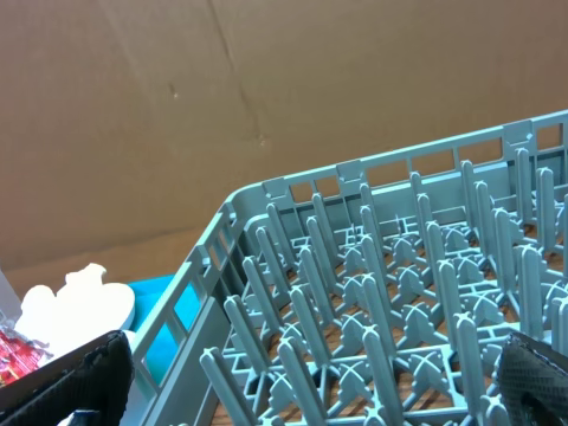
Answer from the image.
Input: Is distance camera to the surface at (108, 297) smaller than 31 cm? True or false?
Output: False.
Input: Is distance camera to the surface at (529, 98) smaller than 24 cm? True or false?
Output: False.
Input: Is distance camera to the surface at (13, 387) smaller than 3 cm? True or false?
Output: False.
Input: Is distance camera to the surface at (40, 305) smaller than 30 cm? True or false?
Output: False.
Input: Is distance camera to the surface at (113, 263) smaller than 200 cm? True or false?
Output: True.
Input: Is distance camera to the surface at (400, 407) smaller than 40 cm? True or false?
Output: True.
